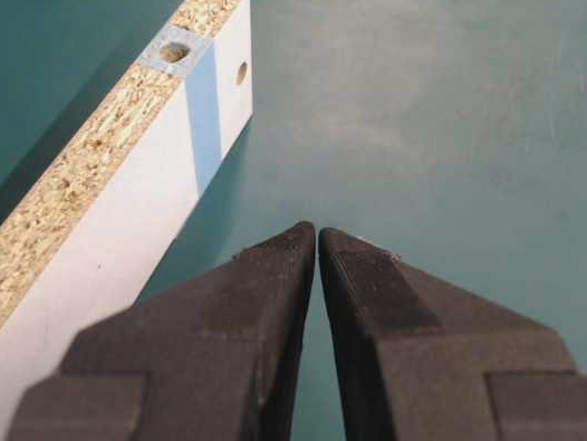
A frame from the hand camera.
Prompt: Estimate the real-world distance between pixel <89, 59> and pixel <145, 21>. Roughly is fine.
Response: 0.03 metres.

Prompt: How long would a straight line from pixel <15, 288> to pixel <321, 412> be? Roughly is fine.
Response: 0.08 metres.

Prompt: Is the separation between pixel <152, 188> and the camera under 0.1 metres? Answer yes or no.
Response: No.

Prompt: Ranking pixel <321, 412> and pixel <89, 59> by distance from the camera, which comes out farther?
Response: Pixel <89, 59>.

Prompt: how far away is pixel <44, 245> from the camera in this shot
Roughly is fine.
Response: 0.15 metres.

